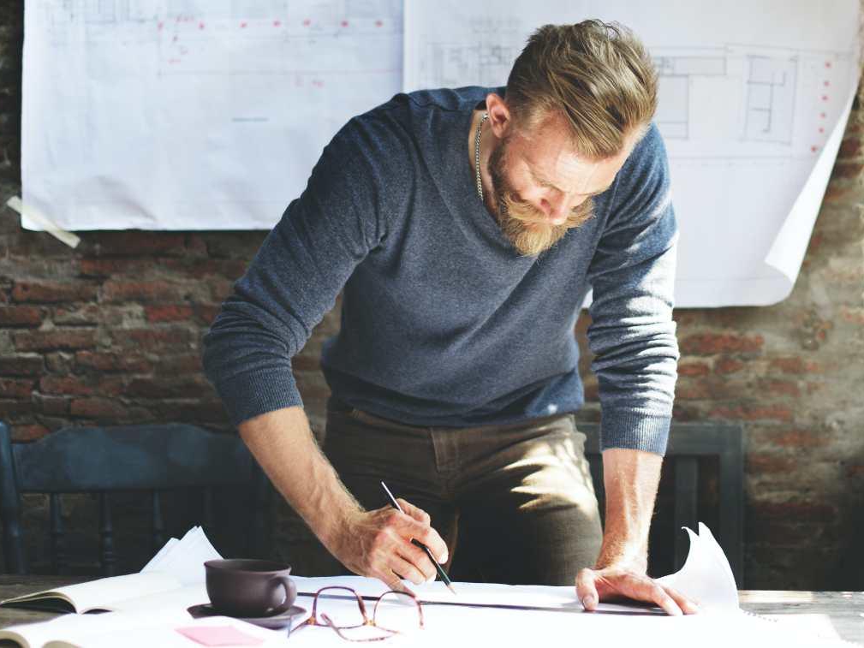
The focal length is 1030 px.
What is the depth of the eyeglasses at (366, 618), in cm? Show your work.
Edges: (288, 634), (423, 608)
True span: about 19.0 cm
Span in the image = sqrt((423 - 288)^2 + (634 - 608)^2) = 137 px
Depth = focal length * true span / span in the image = 1030 * 19.0 / 137 = 142.8 cm
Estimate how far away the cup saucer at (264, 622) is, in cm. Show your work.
Edges: (187, 611), (308, 615)
True span: about 16.8 cm
Span in the image = sqrt((308 - 187)^2 + (615 - 611)^2) = 121 px
Depth = focal length * true span / span in the image = 1030 * 16.8 / 121 = 143.0 cm
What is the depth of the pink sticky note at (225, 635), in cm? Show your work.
Edges: (176, 629), (263, 641)
True span: about 11.3 cm
Span in the image = sqrt((263 - 176)^2 + (641 - 629)^2) = 88 px
Depth = focal length * true span / span in the image = 1030 * 11.3 / 88 = 132.3 cm
